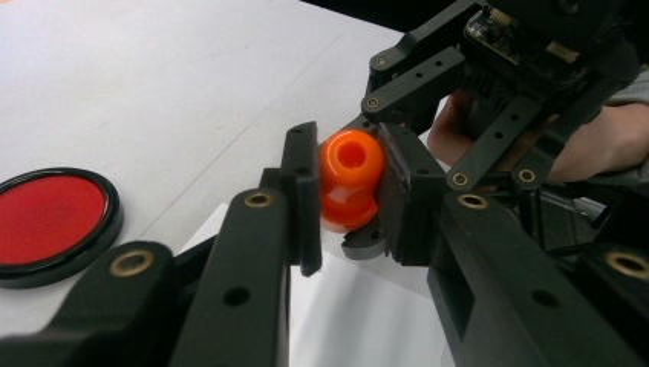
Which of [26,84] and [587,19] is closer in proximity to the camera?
[587,19]

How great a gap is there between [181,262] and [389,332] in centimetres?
12.9

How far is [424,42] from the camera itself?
141mm

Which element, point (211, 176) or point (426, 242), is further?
point (211, 176)

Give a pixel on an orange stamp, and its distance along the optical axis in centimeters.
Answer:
(348,179), 9.7 centimeters

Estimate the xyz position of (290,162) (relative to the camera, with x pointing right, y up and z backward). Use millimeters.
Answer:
(-8, 5, -85)

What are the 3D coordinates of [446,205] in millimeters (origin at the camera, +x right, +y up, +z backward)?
(27, -5, -74)

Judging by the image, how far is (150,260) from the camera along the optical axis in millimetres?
58

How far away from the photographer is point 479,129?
17.0 cm

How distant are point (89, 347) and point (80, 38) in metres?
0.373

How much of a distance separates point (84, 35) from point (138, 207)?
0.231m

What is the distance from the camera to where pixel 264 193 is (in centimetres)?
7.7

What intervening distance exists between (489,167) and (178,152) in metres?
0.196

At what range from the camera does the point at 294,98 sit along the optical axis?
0.296 metres

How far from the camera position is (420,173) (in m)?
0.081

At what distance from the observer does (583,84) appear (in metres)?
0.123

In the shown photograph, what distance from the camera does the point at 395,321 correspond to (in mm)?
171

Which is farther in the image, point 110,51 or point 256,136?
point 110,51
